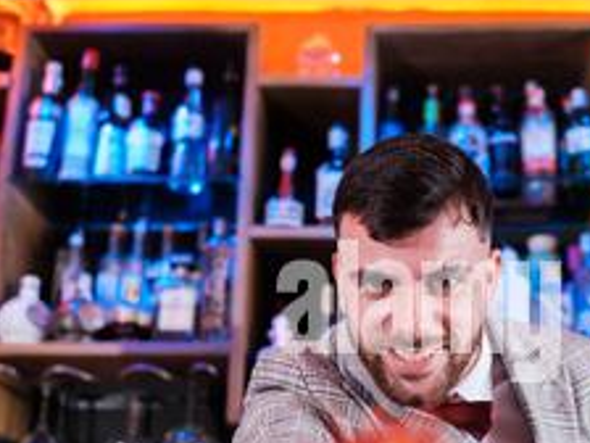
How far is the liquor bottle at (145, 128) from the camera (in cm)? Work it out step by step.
Endpoints: (144, 90), (144, 177)
True span ~ 20.1 cm
Apparent span = 177 - 90 = 87 px
Focal length ~ 910 px
Distance from the camera = focal length * true span / apparent span = 910 * 20.1 / 87 = 210.2 cm
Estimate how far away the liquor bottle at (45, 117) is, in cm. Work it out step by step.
Endpoints: (53, 59), (36, 174)
True span ~ 26.6 cm
Apparent span = sqrt((53 - 36)**2 + (174 - 59)**2) = 116 px
Distance from the camera = focal length * true span / apparent span = 910 * 26.6 / 116 = 208.7 cm
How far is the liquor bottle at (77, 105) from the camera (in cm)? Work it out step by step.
Endpoints: (92, 47), (73, 180)
True span ~ 31.4 cm
Apparent span = sqrt((92 - 73)**2 + (180 - 47)**2) = 134 px
Distance from the camera = focal length * true span / apparent span = 910 * 31.4 / 134 = 213.2 cm
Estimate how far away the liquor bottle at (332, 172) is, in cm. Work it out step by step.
Endpoints: (342, 123), (316, 220)
True span ~ 23.4 cm
Apparent span = sqrt((342 - 316)**2 + (220 - 123)**2) = 100 px
Distance from the camera = focal length * true span / apparent span = 910 * 23.4 / 100 = 212.9 cm
